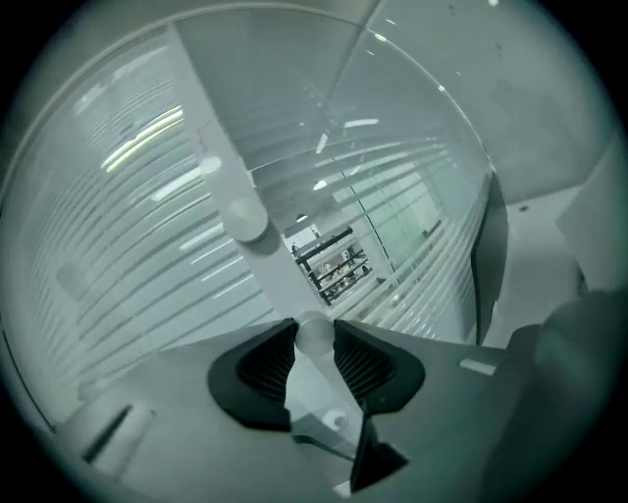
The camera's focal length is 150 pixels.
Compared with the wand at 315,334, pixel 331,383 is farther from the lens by 0.8 in.
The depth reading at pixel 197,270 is 4.7 in.
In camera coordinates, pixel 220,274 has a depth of 4.9 in.
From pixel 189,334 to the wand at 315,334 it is 5.0 in.
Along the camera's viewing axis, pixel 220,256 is 5.0 in out.
